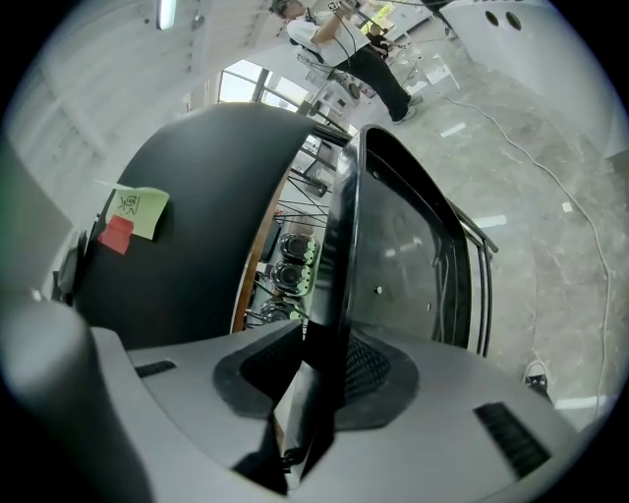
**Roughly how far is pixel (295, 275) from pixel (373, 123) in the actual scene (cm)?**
Approximately 210.1 cm

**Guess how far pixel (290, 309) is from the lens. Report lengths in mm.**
Approximately 1362 mm

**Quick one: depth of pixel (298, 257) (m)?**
Approximately 1.499 m

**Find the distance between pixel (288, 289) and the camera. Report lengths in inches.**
Approximately 55.2 in

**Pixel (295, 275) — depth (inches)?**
Approximately 55.9 in

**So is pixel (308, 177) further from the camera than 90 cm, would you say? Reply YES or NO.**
YES

